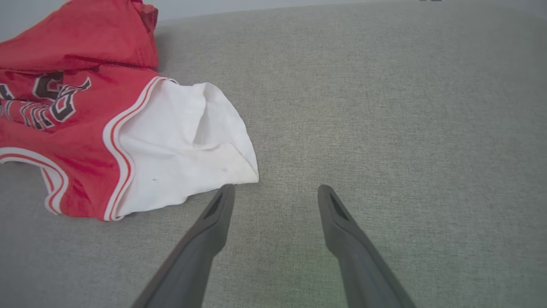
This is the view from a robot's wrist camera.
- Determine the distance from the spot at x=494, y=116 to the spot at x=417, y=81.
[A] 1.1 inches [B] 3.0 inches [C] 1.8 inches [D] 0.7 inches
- [B] 3.0 inches
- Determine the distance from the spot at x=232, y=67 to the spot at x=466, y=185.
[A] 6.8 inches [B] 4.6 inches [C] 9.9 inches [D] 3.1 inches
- [C] 9.9 inches
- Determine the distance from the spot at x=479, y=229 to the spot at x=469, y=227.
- 0.3 inches
